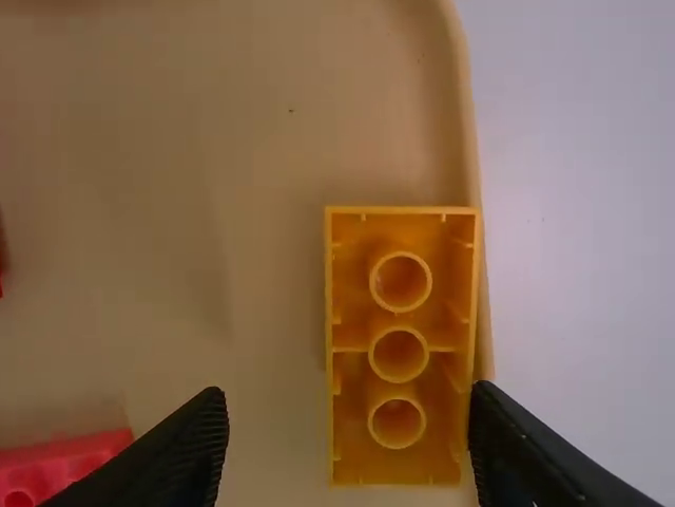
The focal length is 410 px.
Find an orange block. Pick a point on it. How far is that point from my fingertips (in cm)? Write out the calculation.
Where the fingertips would meet: pixel (348, 407), depth ~ 9.5 cm
Orange block: pixel (400, 467), depth ~ 9.5 cm
Ahead = object depth - fingertip depth = 9.5 - 9.5 = 0.0 cm
Right of the fingertips ~ 1.2 cm
Down from the fingertips ~ 1.4 cm
Straight-line distance = sqrt(ahead**2 + right**2 + down**2) = sqrt(0.0**2 + 1.2**2 + 1.4**2) = 1.8 cm
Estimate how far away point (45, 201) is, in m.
0.11
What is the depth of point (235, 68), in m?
0.10
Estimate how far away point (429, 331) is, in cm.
9.3
